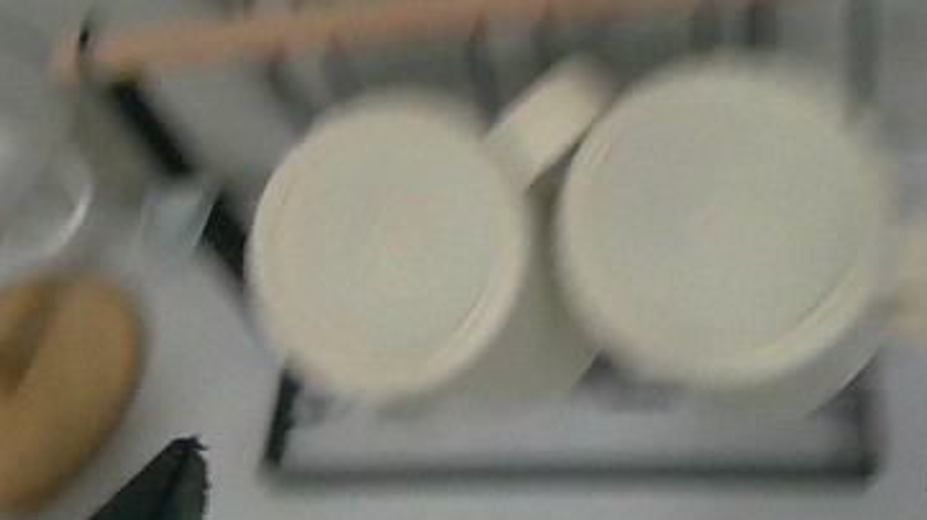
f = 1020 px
Does the extended centerline of the gripper come within 30 millimeters of the cup seen at (400, 244)? No
By how much should the gripper move forward to bring its tips level with the cup seen at (400, 244) (millimetres)? Leave out the unit. 121
